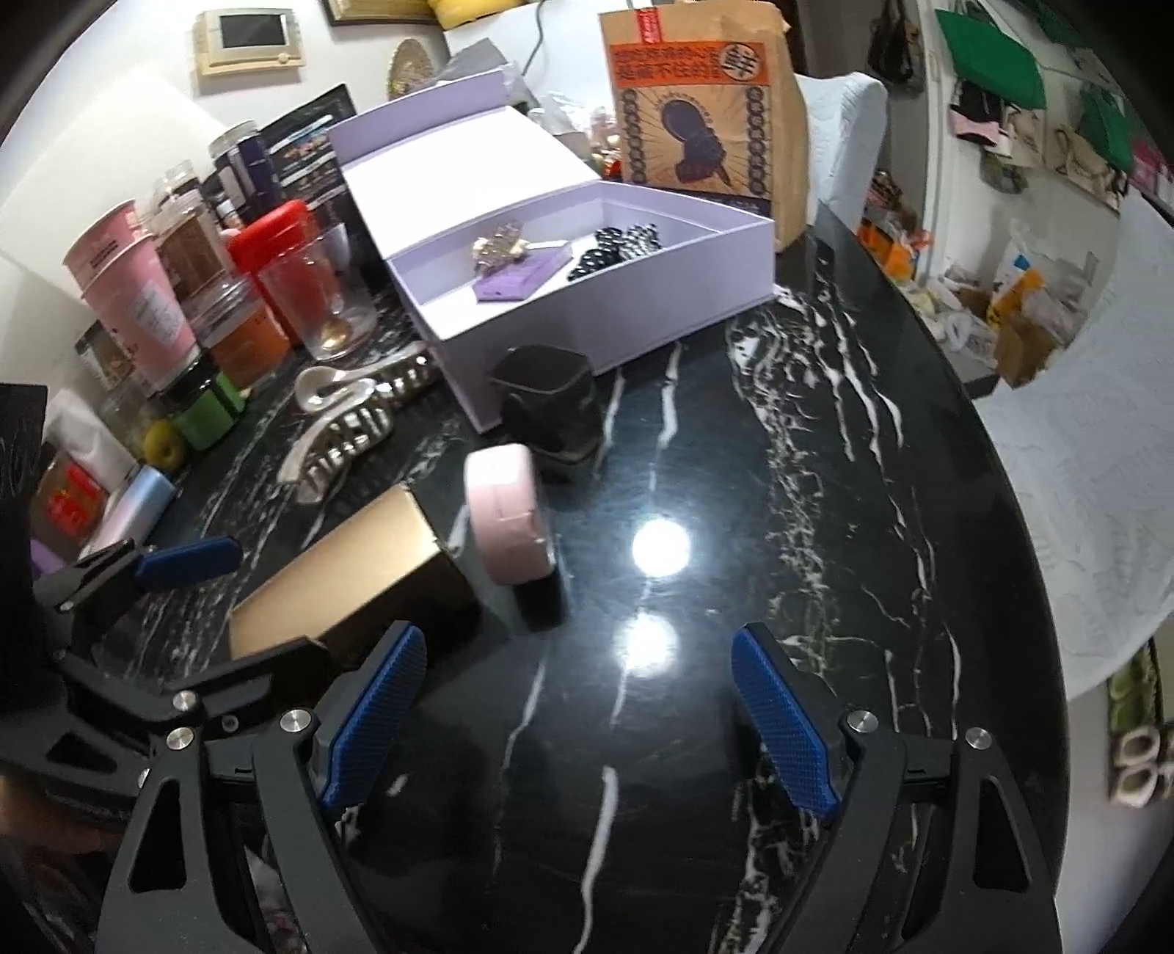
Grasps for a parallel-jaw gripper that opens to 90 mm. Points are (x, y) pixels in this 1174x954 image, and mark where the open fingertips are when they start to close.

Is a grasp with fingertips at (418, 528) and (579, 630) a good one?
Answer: No

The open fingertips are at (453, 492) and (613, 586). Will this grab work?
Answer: Yes

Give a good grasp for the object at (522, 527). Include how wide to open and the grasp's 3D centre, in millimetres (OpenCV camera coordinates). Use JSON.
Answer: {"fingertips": [[467, 545], [582, 521]], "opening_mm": 44, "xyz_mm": [-20, 12, 163]}

